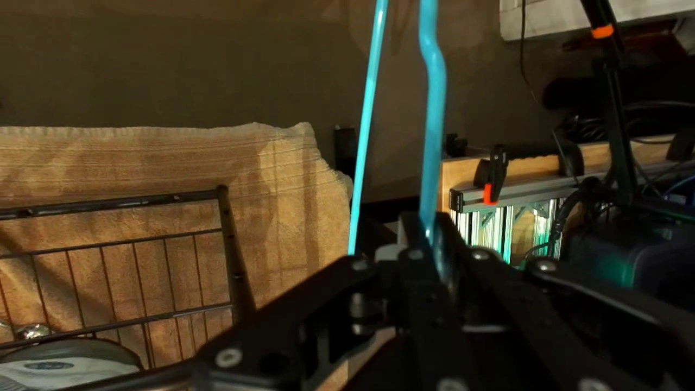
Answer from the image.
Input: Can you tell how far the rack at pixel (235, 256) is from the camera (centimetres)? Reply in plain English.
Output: It's roughly 33.9 centimetres from the lens.
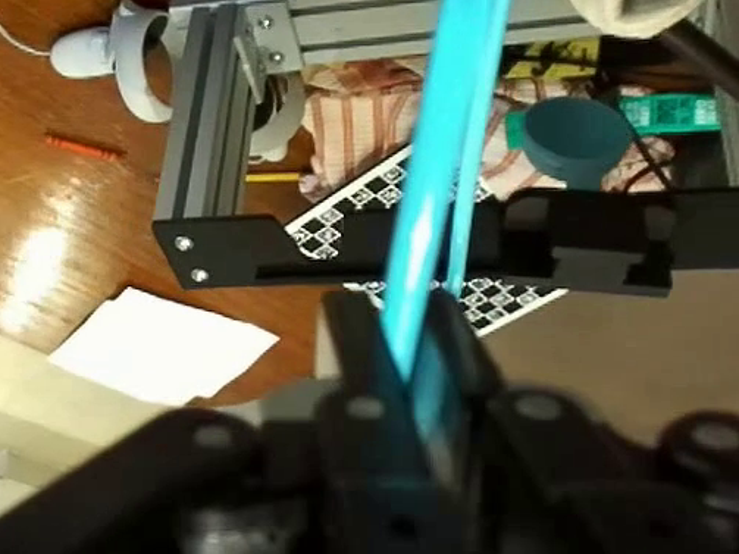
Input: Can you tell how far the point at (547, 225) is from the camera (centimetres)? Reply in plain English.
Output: It's roughly 67.4 centimetres from the lens.
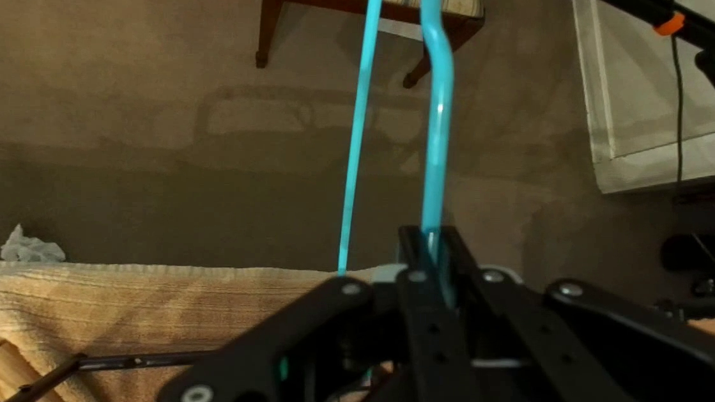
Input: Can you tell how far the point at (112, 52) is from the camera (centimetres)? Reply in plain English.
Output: It's roughly 126.1 centimetres from the lens.
